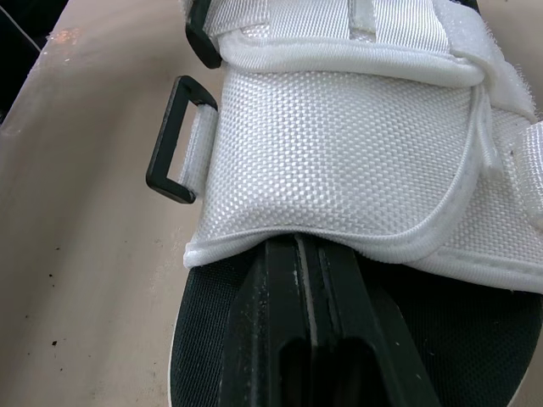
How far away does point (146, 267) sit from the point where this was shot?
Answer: About 12.7 cm from the camera.
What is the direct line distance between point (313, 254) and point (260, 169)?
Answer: Somewhere around 2.3 cm.
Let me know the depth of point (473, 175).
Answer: Looks like 7.6 cm.
